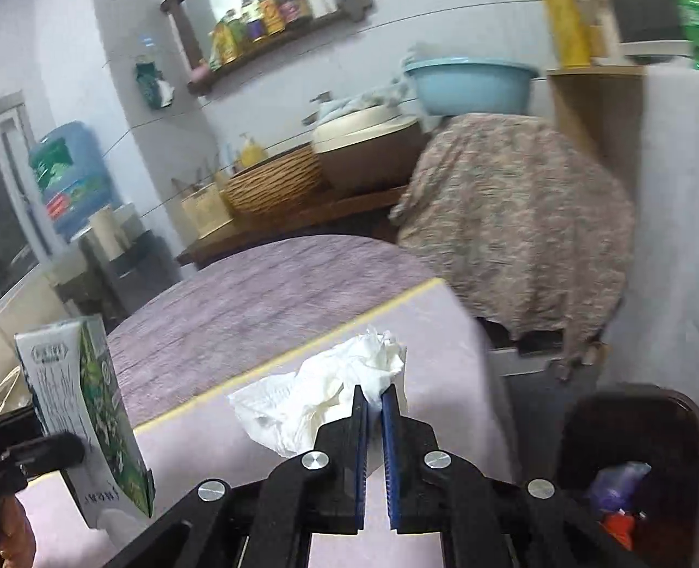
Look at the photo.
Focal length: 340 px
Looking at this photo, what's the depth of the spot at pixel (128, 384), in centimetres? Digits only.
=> 39.9
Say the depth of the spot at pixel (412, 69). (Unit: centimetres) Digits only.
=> 67.7
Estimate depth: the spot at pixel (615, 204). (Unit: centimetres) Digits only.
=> 59.8
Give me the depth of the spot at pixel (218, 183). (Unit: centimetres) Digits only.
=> 108.1
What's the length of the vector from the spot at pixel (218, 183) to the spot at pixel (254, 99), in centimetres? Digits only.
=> 36.5
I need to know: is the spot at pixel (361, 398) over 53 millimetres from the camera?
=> Yes
